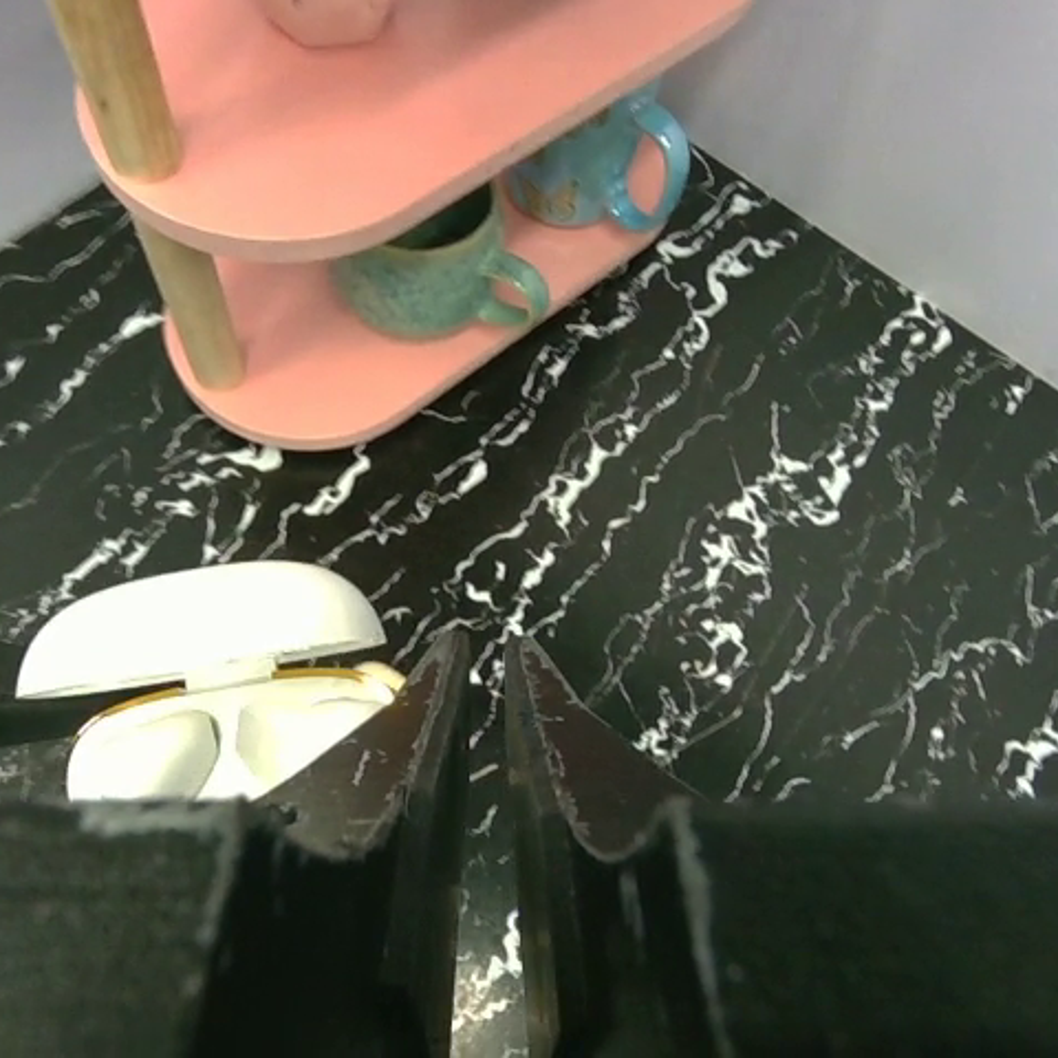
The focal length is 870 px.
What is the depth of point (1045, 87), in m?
0.486
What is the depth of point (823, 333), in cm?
61.3
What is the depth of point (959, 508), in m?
0.569
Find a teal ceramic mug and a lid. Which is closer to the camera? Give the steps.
Teal ceramic mug: pixel (422, 285), depth ~ 47.9 cm
Lid: pixel (217, 627), depth ~ 12.2 cm
Depths: 12.2 < 47.9
Closer: lid
